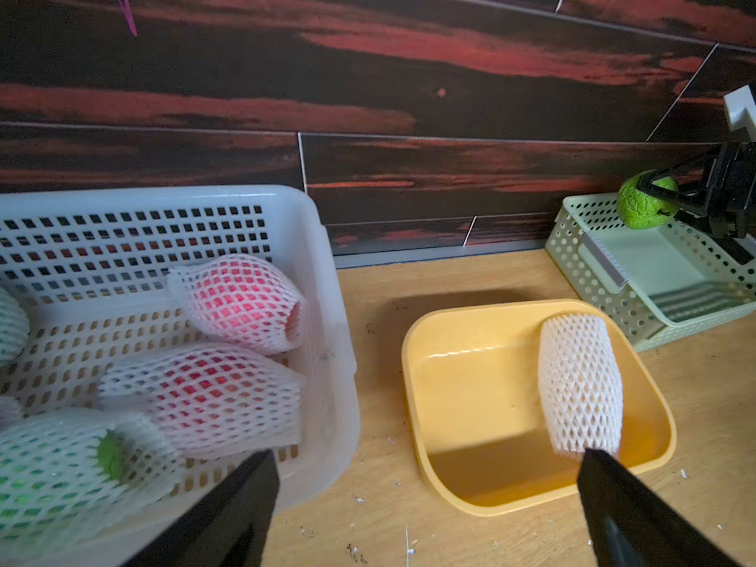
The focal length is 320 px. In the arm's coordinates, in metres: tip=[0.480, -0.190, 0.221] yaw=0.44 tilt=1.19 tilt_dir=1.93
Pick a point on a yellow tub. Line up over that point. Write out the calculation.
Yellow tub: pixel (474, 383)
Spot straight below the gripper: (369, 538)
Error right in the picture ≈ 0.097 m
Error up in the picture ≈ 0.126 m
Picture right, in the arm's axes = (cos(yaw), sin(yaw)) = (cos(0.44), sin(0.44)) = (0.905, 0.426)
Picture up, in the arm's axes = (-sin(yaw), cos(yaw)) = (-0.426, 0.905)
Move = error right × picture right + error up × picture up = 0.097 × (0.905, 0.426) + 0.126 × (-0.426, 0.905) = (0.034, 0.155) m
New position = tip + move = (0.480, -0.190) + (0.034, 0.155) = (0.514, -0.035) m
Length of the move = √(0.034² + 0.155²) = 0.159 m
Lined up to begin with (within 0.02 m)? 0.159 ≥ 0.02, so no
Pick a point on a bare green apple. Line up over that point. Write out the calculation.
Bare green apple: pixel (640, 208)
Spot straight below the gripper: (369, 538)
Error right in the picture ≈ 0.283 m
Error up in the picture ≈ 0.296 m
Picture right, in the arm's axes = (cos(yaw), sin(yaw)) = (cos(0.44), sin(0.44)) = (0.905, 0.426)
Picture up, in the arm's axes = (-sin(yaw), cos(yaw)) = (-0.426, 0.905)
Move = error right × picture right + error up × picture up = 0.283 × (0.905, 0.426) + 0.296 × (-0.426, 0.905) = (0.130, 0.388) m
New position = tip + move = (0.480, -0.190) + (0.130, 0.388) = (0.610, 0.198) m
Length of the move = √(0.130² + 0.388²) = 0.409 m
Lined up to begin with (within 0.02 m)? 0.409 ≥ 0.02, so no
